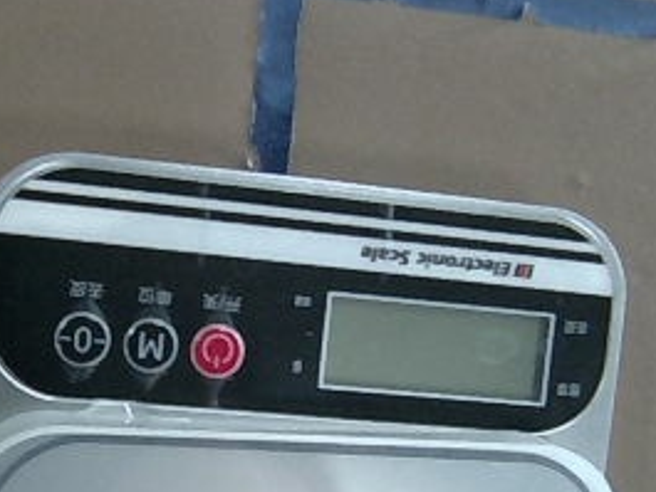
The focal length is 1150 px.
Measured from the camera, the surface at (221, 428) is 9.3 in away.
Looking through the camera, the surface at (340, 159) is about 11.0 in away.
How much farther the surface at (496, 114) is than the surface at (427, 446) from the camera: 1.8 in.
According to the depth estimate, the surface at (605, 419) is 10.9 in from the camera.
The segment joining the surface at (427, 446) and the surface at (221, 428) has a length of 1.8 in.
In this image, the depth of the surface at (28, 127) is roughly 10.1 in.
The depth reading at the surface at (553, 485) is 10.1 in.
